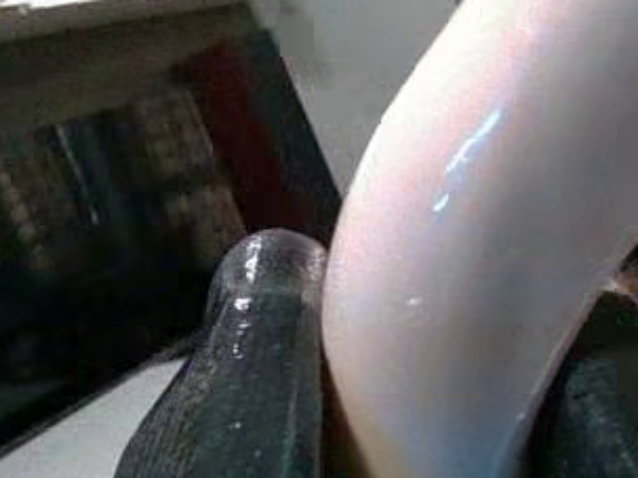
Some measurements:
The distance between the lens and the surface at (388, 314) is 2.6 inches.
The estimated distance from the surface at (455, 232) to the surface at (365, 447) is 0.8 inches.
A straight line from the surface at (388, 314) to the surface at (403, 455) would be 0.5 inches long.
In camera coordinates, the surface at (403, 455) has a depth of 2.7 inches.
The distance between the lens and the surface at (548, 281) is 2.4 inches.
